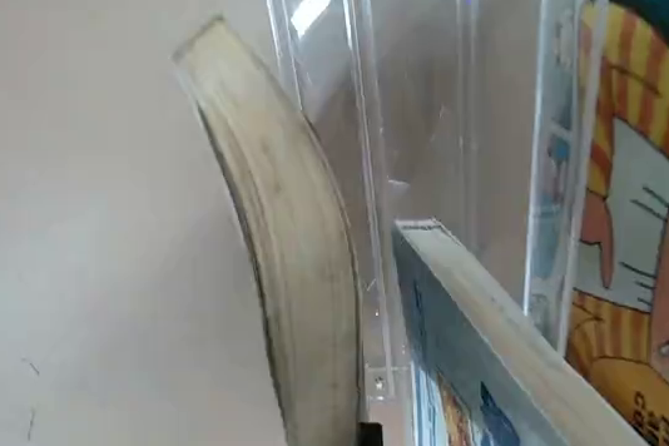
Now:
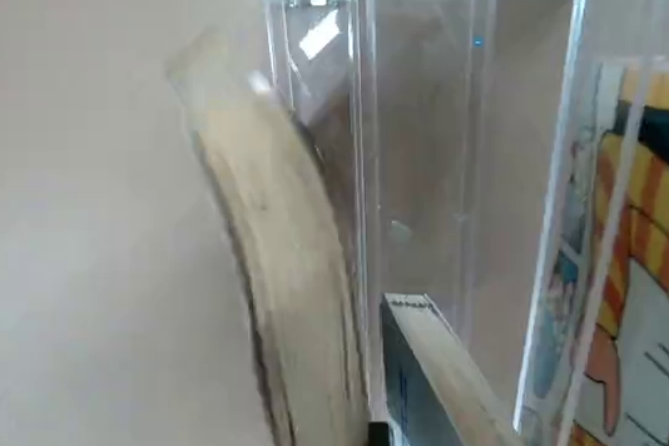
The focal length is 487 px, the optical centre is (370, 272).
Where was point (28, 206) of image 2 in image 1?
[47, 177]
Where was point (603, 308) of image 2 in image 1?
[592, 173]
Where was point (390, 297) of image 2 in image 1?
[400, 223]
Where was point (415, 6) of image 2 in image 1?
out of view
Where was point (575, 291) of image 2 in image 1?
[568, 167]
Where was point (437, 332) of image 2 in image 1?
[446, 245]
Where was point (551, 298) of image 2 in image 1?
[548, 182]
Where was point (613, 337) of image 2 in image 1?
[604, 198]
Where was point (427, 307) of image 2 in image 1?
[436, 228]
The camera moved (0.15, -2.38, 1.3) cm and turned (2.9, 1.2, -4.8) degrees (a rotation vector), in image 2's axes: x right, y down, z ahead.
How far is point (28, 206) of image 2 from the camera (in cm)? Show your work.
Match in image 1: (47, 177)
Lens distortion: small
Corrected for the turn = (47, 177) rotated by (-2.9, -1.2, 4.8) degrees = (44, 174)
Shift in y = 174 - 206 = -32 px
Pixels from centre = 174 - 272 = -98 px
Depth = (focal length · move down - pixels from centre · move ahead) / shift = (487 · (-2.38) - (-98) · 1.3) / (-32) = (-1159.06 - (-127.4)) / (-32) = -1031.66 / (-32) = 32.2 cm
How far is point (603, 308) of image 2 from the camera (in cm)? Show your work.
Match in image 1: (592, 173)
Lens distortion: small
Corrected for the turn = (592, 173) rotated by (-2.9, -1.2, 4.8) degrees = (584, 217)
Shift in y = 217 - 308 = -91 px
Pixels from centre = 217 - 272 = -55 px
Depth = (focal length · move down - pixels from centre · move ahead) / shift = (487 · (-2.38) - (-55) · 1.3) / (-91) = (-1159.06 - (-71.5)) / (-91) = -1087.56 / (-91) = 12.0 cm
